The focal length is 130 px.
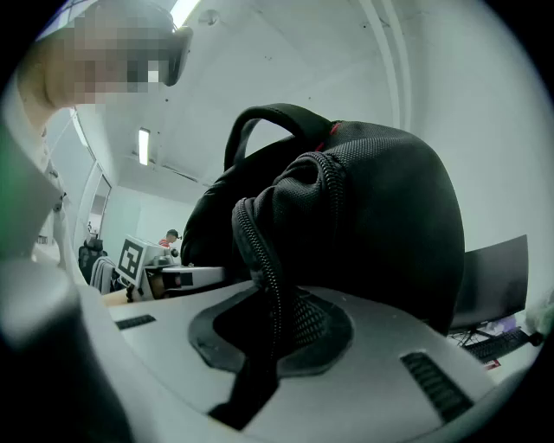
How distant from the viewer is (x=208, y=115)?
1689 mm

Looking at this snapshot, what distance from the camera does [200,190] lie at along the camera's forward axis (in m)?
3.619

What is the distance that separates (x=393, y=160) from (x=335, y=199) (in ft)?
0.209

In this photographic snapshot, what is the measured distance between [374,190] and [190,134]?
308.4 centimetres

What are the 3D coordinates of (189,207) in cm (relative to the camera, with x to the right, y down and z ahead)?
(-258.0, -35.3, 339.8)

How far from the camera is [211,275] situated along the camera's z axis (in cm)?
16.3

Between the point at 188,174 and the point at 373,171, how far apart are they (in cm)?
429.5

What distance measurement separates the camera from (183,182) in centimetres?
325.6

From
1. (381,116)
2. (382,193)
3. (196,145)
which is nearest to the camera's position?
(382,193)

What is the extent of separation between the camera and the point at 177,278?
141mm

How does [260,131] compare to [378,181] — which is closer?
[378,181]

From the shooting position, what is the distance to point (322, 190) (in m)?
0.096

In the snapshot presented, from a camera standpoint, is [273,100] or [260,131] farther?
[260,131]

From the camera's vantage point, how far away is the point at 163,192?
2.849m

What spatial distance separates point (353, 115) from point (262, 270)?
8.282ft

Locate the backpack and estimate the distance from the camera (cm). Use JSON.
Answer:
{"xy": [373, 215], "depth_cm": 9.1}

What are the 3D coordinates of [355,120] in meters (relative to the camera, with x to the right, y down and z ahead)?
(1.263, -1.600, 1.634)

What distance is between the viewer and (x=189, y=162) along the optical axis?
2781 millimetres
